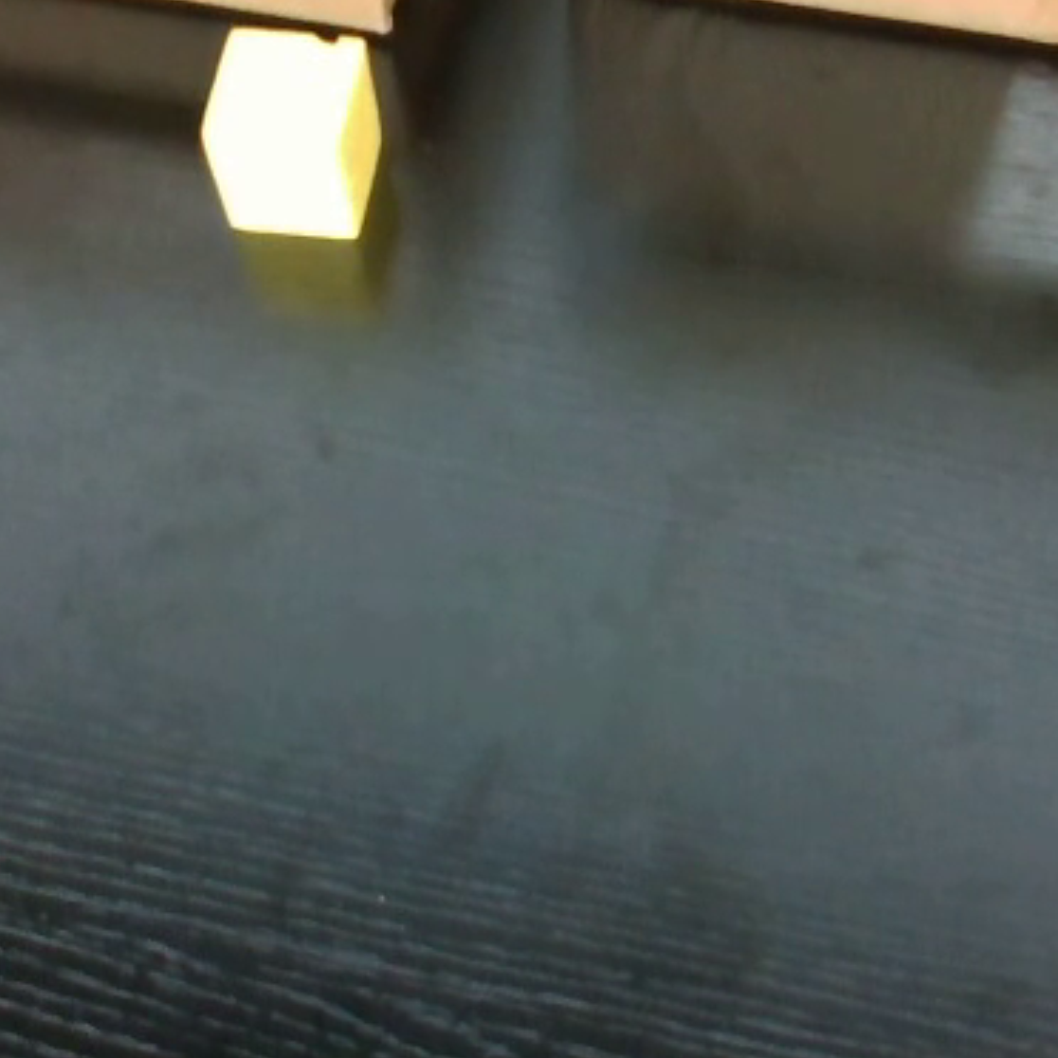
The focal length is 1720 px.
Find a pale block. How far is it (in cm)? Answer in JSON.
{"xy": [294, 106], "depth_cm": 44.0}
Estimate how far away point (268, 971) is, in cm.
37.9
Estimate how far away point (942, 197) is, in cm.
45.8
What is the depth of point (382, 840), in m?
0.389
